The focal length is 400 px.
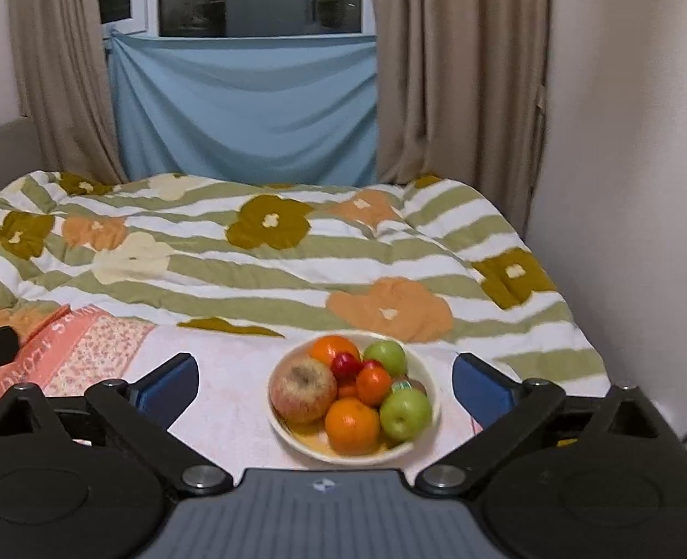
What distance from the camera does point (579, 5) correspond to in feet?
3.022

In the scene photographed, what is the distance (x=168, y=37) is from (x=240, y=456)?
1622 millimetres

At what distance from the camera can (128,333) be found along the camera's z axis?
552 mm

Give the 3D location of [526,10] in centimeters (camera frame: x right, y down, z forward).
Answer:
(67.1, -94.5, 112.1)

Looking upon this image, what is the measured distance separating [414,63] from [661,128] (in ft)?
2.598

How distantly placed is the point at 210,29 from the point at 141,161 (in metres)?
0.669

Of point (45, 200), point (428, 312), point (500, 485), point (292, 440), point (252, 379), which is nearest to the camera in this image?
point (500, 485)

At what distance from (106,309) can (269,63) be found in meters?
1.117

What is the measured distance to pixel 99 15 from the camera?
3.834 feet

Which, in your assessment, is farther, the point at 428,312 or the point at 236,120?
the point at 236,120

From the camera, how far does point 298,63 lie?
1.437m

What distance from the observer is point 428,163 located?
1340 millimetres

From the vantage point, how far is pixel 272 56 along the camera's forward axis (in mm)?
1421

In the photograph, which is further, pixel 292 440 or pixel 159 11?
pixel 159 11

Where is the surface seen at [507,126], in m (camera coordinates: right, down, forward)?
(0.624, -0.566, 1.384)

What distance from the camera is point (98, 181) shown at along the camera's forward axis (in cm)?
153.4

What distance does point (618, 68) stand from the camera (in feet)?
2.706
